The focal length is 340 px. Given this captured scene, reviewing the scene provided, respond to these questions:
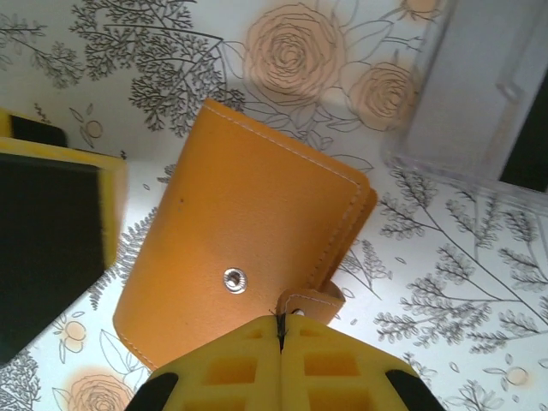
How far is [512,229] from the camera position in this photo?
0.457ft

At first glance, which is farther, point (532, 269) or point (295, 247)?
point (532, 269)

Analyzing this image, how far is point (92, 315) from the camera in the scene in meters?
0.163

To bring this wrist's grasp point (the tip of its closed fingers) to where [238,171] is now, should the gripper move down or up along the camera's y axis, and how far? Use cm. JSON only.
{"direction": "up", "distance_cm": 4.7}

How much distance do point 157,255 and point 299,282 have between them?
0.057 metres

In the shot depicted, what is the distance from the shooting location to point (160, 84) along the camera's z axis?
140 mm

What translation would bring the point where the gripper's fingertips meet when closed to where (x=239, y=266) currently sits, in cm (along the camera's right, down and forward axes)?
(-1.4, -1.5, 2.2)

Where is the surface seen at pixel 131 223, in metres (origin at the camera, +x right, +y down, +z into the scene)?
(-0.066, 0.009, 0.152)

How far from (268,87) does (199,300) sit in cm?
8.8

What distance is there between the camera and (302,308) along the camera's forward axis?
0.343ft

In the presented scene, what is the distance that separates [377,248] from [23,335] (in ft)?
0.414

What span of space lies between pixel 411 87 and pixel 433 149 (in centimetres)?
2.6

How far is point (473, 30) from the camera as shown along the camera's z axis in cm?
12.7

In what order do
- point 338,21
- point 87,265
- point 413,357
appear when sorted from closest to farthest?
point 87,265
point 338,21
point 413,357

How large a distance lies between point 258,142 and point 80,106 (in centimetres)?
9.0

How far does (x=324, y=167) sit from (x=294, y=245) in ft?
0.087

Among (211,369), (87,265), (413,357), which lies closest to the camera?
(211,369)

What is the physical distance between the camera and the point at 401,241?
0.473 ft

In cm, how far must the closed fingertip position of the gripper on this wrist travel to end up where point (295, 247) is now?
2.7

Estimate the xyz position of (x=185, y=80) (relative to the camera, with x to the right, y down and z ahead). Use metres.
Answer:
(-0.038, -0.052, 0.139)

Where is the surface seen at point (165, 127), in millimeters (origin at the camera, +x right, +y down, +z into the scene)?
(-48, -33, 143)

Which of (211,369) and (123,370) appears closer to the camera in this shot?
(211,369)

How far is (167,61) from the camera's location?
0.138m

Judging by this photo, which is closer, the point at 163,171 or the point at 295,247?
the point at 295,247

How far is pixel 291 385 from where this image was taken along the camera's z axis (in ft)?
0.192

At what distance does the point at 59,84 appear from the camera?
0.143m

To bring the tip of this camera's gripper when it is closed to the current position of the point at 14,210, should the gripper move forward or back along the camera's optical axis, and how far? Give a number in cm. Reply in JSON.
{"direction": "back", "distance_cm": 1.7}
